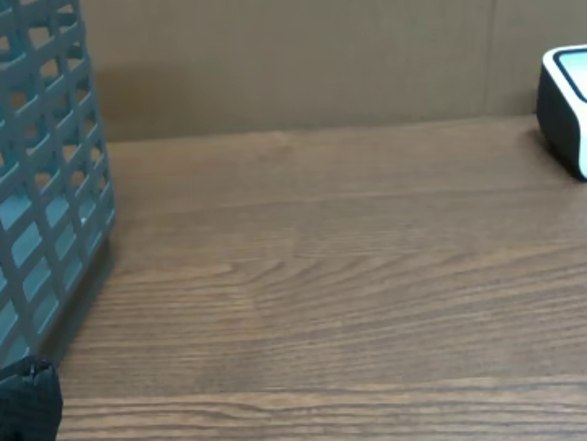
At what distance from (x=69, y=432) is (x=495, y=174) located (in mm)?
396

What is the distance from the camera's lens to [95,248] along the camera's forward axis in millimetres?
380

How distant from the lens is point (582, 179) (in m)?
0.461

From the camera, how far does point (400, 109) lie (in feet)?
2.006

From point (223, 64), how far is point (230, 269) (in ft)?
0.985

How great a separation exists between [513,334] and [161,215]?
318 millimetres

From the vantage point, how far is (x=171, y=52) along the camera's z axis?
2.026ft

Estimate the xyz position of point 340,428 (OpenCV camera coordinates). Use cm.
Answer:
(2.5, 11.0, 28.2)

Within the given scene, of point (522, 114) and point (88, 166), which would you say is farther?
point (522, 114)

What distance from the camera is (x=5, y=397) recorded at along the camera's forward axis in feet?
0.278

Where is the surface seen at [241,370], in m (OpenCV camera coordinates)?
(-0.031, 0.090, 0.326)

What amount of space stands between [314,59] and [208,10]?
12.9cm

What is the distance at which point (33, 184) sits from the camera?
0.293 metres

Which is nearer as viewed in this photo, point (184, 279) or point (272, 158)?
point (184, 279)

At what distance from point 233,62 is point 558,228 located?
15.55 inches

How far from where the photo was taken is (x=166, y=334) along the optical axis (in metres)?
0.359

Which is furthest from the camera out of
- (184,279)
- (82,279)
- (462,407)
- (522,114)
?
(522,114)

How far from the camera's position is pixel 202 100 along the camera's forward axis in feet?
2.099

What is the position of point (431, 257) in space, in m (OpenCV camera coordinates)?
(0.104, 0.028, 0.393)

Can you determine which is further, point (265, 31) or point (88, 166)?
point (265, 31)

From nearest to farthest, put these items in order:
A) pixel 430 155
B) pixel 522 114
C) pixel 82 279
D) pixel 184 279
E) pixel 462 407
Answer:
1. pixel 462 407
2. pixel 82 279
3. pixel 184 279
4. pixel 430 155
5. pixel 522 114

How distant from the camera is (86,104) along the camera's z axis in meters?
0.366

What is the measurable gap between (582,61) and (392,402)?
0.382m
